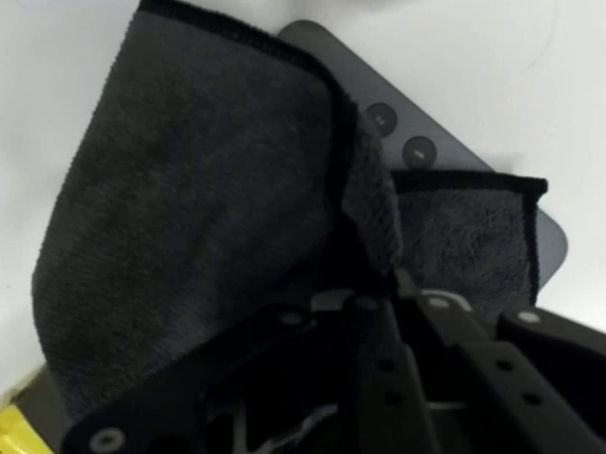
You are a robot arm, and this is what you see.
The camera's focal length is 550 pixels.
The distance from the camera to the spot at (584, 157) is 22.5 centimetres.
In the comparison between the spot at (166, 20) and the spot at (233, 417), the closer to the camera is the spot at (233, 417).
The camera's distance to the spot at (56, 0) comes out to 19.9 centimetres.
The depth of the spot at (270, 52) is 17.5 centimetres.
